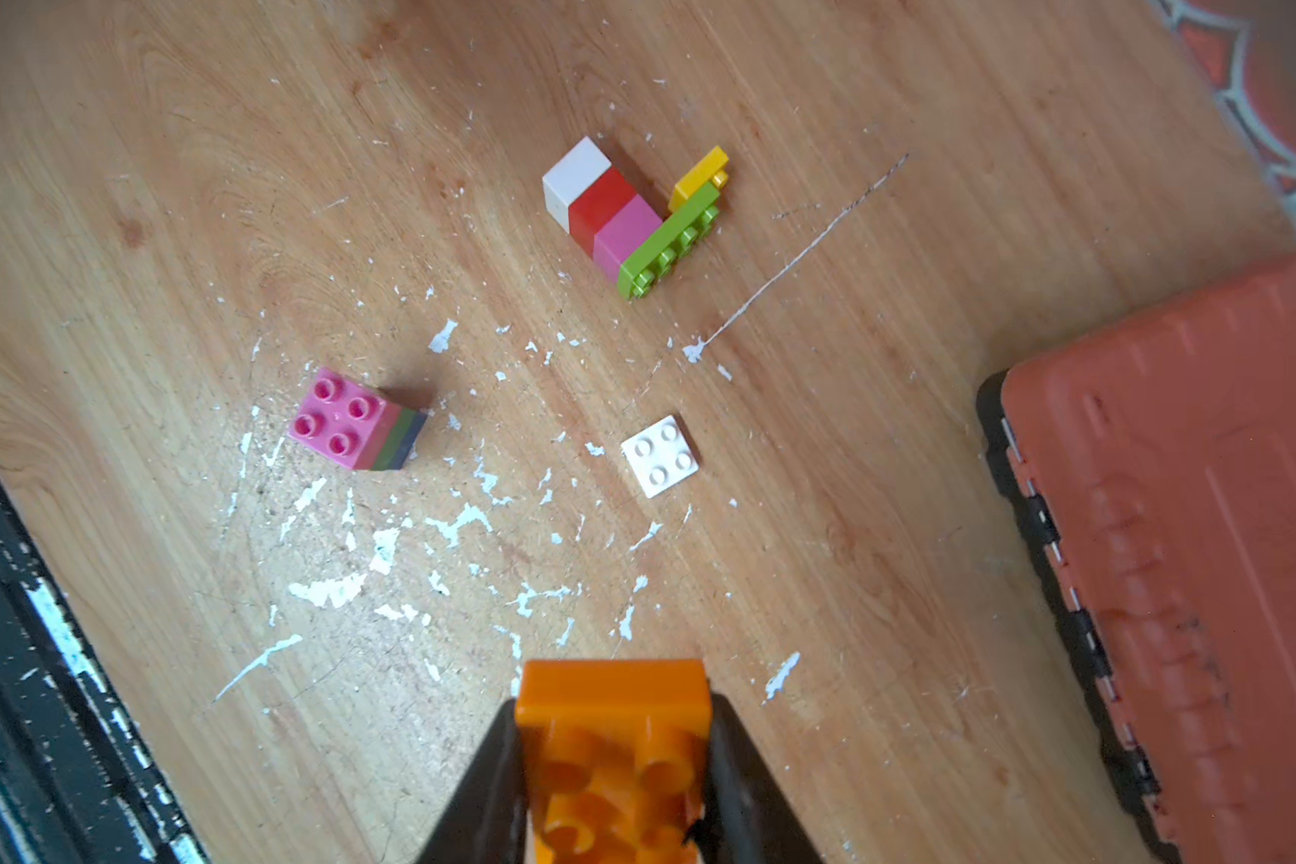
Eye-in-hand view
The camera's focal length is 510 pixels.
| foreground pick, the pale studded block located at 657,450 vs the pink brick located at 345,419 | The pink brick |
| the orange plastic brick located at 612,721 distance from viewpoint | 8.1 cm |
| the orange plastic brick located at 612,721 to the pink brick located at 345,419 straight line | 18.7 cm |
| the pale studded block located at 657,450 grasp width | 3.3 cm |
